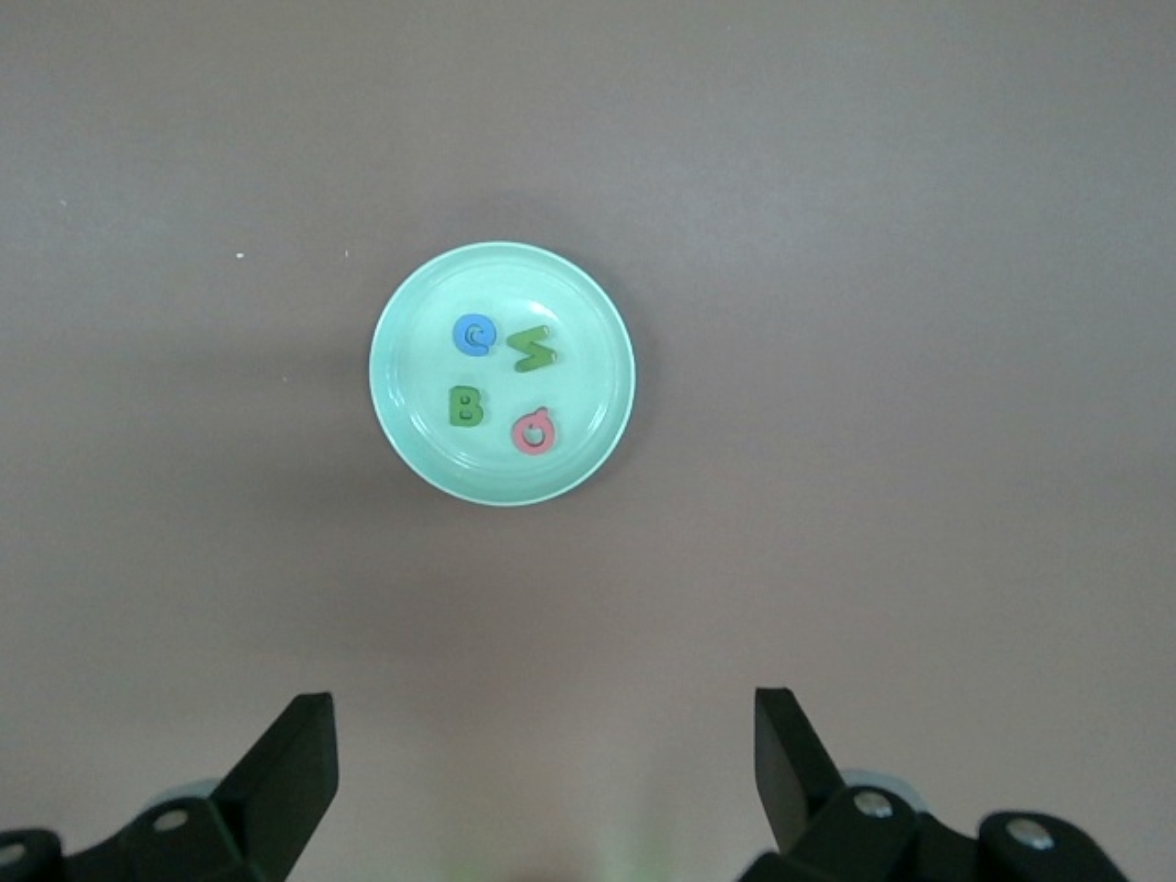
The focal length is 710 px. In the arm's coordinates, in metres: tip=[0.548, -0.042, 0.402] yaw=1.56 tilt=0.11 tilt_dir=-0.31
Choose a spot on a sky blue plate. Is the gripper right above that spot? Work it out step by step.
Sky blue plate: pixel (504, 372)
Spot straight below the gripper: (590, 407)
Gap right in the image ≈ -0.065 m
Gap up in the image ≈ 0.027 m
Image right, in the arm's axes = (cos(yaw), sin(yaw)) = (cos(1.56), sin(1.56)) = (0.011, 1.000)
Image up, in the arm's axes = (-sin(yaw), cos(yaw)) = (-1.000, 0.011)
Move = gap right × image right + gap up × image up = -0.065 × (0.011, 1.000) + 0.027 × (-1.000, 0.011) = (-0.028, -0.065) m
New position = tip + move = (0.548, -0.042) + (-0.028, -0.065) = (0.520, -0.107) m
Length of the move = √((-0.028)² + (-0.065)²) = 0.071 m
Lined up (within 0.02 m)? 0.071 ≥ 0.02, so no
